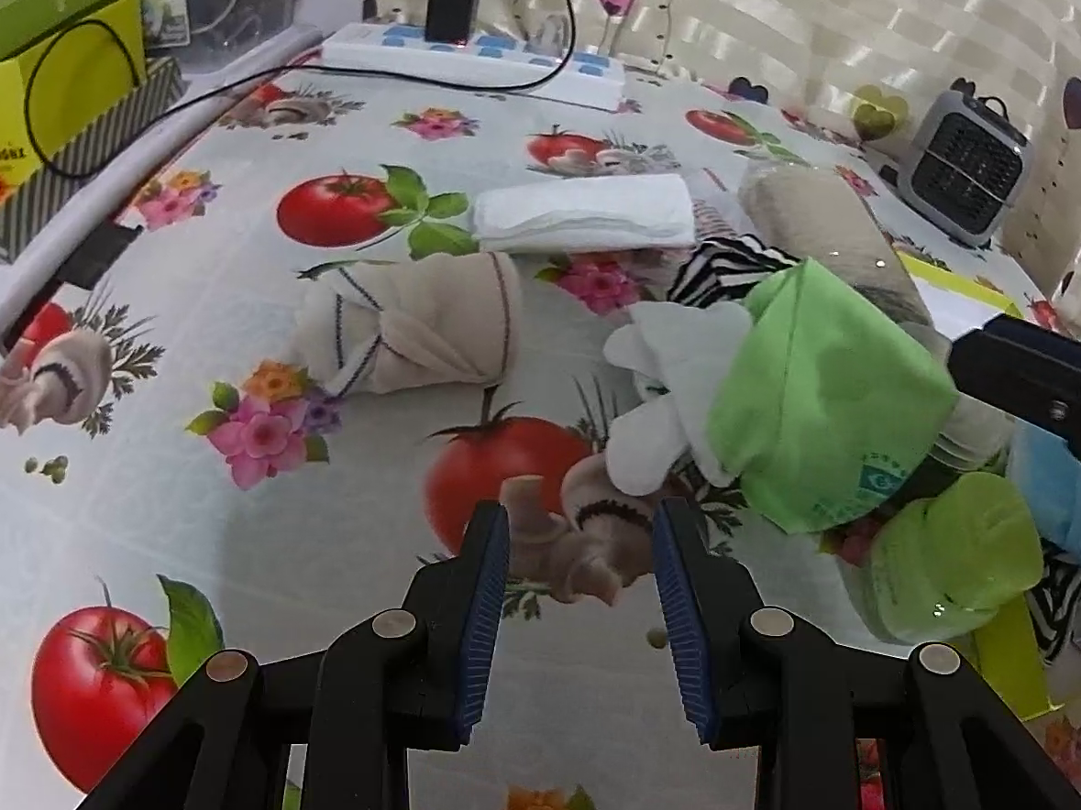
[request] How long does the white cloth at x=575, y=212 measure from end to end?
[reply] Best guess, 103 millimetres.
[request] Tell me how far it is between the black-and-white striped cloth at x=722, y=270 and the small grey heater at x=967, y=162.
[reply] They're about 397 millimetres apart.
